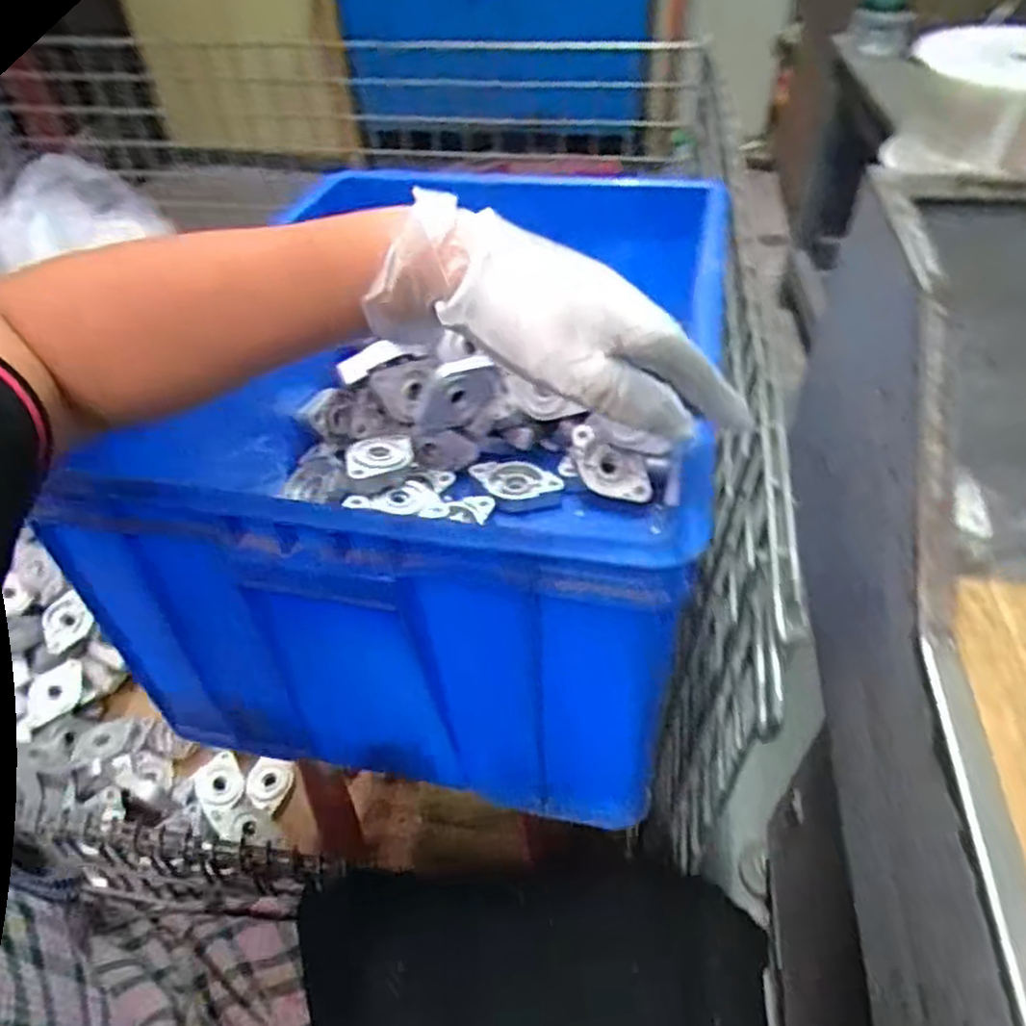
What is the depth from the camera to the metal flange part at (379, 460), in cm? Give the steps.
Edges: (345, 464), (412, 448)
Actual size across the line of sight ≈ 7.2 cm
Apparent size = √((412 − 345)² + (464 − 448)²) = 69 px
Focal length ≈ 740 px
Distance from the camera = focal length × actual size / apparent size = 740 × 7.2 / 69 = 77.2 cm
